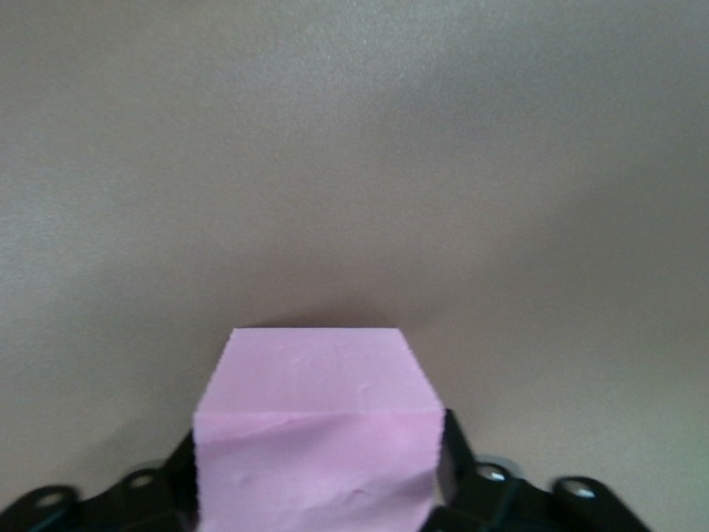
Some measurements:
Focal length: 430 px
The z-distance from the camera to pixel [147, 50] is 137 millimetres.
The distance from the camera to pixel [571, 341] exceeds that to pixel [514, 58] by 27 millimetres.
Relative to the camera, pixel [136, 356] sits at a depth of 159 millimetres.
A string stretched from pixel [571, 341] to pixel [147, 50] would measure 191 millimetres.
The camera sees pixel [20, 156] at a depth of 140 millimetres.
